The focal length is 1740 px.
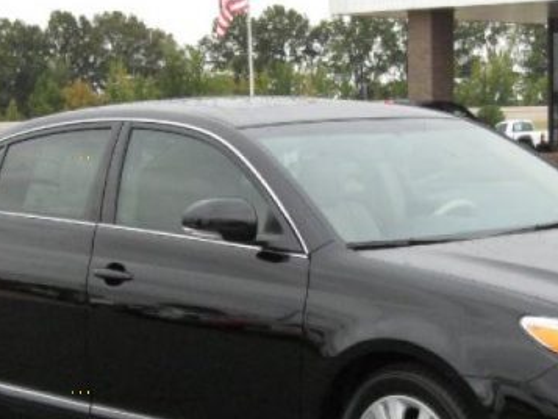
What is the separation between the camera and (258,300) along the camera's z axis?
6.52 m

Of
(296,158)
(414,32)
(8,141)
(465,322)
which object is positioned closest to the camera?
(465,322)

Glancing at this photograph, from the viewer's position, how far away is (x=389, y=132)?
733 cm

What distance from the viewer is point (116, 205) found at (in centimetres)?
737

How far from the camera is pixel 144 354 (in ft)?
22.9

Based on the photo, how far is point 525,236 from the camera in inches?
264

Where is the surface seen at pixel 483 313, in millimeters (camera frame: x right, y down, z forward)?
(690, 349, 5818)

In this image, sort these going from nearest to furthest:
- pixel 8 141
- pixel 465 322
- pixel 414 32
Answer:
pixel 465 322 → pixel 8 141 → pixel 414 32

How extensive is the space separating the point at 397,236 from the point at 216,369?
86 centimetres

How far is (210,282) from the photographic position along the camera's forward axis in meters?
6.74

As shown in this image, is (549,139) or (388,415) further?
(549,139)

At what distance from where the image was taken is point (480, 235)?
22.0 ft

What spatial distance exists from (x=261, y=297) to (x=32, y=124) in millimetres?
2115

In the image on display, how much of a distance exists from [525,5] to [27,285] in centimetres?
3274

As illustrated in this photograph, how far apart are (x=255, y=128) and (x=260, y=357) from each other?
1.06 m

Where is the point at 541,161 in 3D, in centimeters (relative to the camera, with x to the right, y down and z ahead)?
(118, -22, 776)

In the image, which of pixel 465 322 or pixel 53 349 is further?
pixel 53 349

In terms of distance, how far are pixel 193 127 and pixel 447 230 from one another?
3.92ft

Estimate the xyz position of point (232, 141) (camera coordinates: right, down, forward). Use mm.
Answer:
(-186, -271, 6994)

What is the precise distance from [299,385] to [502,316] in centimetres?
92

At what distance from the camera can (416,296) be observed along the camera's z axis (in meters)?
6.01

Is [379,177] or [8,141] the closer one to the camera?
[379,177]

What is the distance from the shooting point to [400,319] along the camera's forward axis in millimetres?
5989
